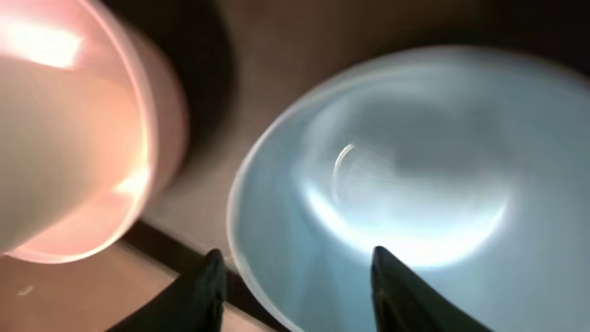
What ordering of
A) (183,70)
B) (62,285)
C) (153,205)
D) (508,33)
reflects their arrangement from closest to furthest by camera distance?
(508,33) < (183,70) < (153,205) < (62,285)

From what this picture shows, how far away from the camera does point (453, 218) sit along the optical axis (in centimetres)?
13.5

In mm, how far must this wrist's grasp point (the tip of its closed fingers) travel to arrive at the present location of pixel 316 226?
44

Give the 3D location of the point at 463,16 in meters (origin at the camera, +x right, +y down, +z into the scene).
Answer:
(0.069, -0.060, 0.120)

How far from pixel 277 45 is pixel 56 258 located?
136mm

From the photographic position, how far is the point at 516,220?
131 millimetres

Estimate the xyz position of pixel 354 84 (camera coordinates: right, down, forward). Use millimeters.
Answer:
(27, -35, 130)

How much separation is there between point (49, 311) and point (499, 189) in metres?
0.285

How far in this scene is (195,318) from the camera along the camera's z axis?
72 mm

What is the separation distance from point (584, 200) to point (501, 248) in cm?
3.7

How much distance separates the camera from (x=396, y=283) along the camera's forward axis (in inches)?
2.74

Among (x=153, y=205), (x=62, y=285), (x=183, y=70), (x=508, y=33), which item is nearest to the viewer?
(x=508, y=33)

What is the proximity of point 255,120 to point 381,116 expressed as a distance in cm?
5.8

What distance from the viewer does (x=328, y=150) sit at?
13.5cm

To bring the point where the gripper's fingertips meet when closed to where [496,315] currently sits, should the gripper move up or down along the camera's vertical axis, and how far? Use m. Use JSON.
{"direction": "down", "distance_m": 0.033}

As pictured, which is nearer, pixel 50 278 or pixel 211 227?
pixel 211 227

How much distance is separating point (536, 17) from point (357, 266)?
0.125 m

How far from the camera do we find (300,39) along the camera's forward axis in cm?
13.4

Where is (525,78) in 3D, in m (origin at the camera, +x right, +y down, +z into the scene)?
(0.095, -0.035, 0.121)

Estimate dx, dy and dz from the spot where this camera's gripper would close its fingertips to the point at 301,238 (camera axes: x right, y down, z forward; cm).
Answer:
(0.4, -0.3, 3.7)

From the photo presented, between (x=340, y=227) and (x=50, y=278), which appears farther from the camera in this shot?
(x=50, y=278)

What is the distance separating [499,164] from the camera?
12.9 centimetres

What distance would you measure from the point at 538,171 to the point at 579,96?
0.108 feet

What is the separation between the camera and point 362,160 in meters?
0.135

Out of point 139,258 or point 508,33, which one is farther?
point 139,258

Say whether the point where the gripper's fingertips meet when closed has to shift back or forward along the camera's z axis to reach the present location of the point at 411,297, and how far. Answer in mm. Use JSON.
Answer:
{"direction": "back", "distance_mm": 32}

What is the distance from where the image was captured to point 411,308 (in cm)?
6.1
